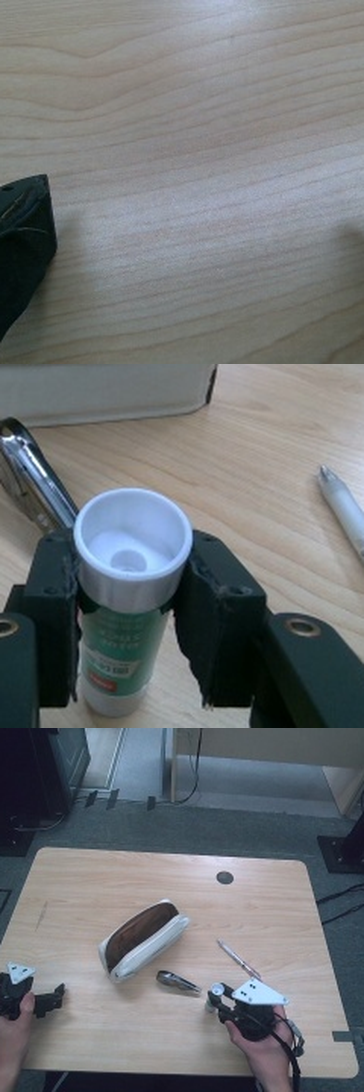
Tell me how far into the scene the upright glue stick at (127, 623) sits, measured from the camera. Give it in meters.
0.091 m
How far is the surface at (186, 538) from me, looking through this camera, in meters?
0.091 m
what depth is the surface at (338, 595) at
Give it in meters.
0.205 m
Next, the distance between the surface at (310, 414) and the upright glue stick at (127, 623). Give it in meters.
0.246 m
